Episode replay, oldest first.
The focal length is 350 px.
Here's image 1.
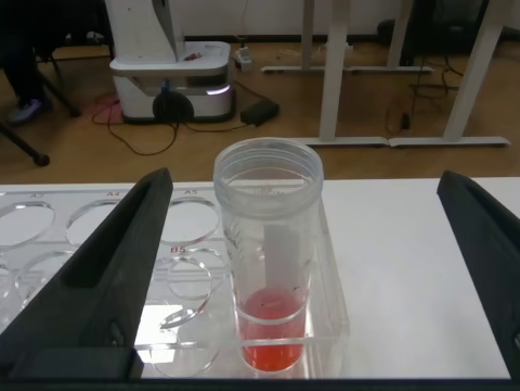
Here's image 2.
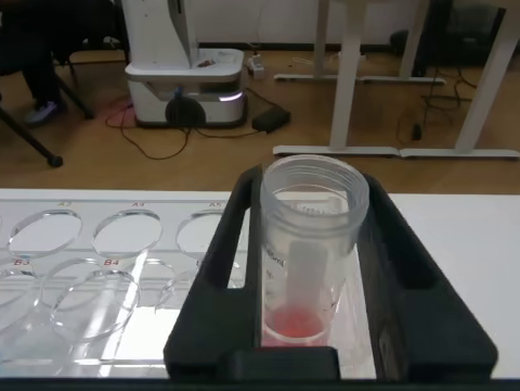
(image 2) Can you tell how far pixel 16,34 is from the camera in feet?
5.5

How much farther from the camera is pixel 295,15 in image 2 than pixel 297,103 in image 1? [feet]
2.7

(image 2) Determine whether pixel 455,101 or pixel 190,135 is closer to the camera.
pixel 190,135

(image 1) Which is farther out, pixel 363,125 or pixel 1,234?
pixel 363,125

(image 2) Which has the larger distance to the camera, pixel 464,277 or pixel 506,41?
pixel 506,41

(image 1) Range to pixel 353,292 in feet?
0.7

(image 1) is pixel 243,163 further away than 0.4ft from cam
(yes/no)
No.

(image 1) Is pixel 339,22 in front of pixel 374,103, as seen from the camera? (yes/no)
Yes.

